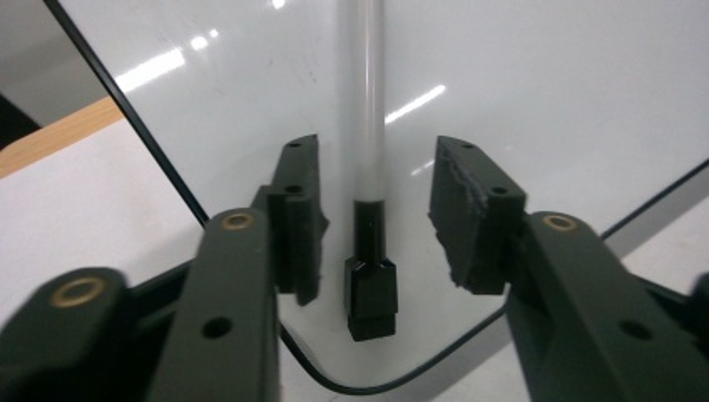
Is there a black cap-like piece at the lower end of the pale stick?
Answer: Yes, there is.
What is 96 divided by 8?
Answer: 96 divided by 8 is 12.
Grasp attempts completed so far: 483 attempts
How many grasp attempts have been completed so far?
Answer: So far, 483 grasp attempts have been completed.
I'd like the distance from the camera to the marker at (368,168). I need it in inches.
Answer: Estimated at 4.5 inches.
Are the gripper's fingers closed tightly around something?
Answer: No, the fingers are open with a gap between them.
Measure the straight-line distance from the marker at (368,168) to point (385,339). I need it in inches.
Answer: It's about 2.4 inches.
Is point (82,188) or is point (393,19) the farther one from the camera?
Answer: Point (82,188) is deeper.
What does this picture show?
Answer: A dark two-fingered gripper is held open over a slim pale stick with a black end, which lies on a shiny white surface with a black edge.
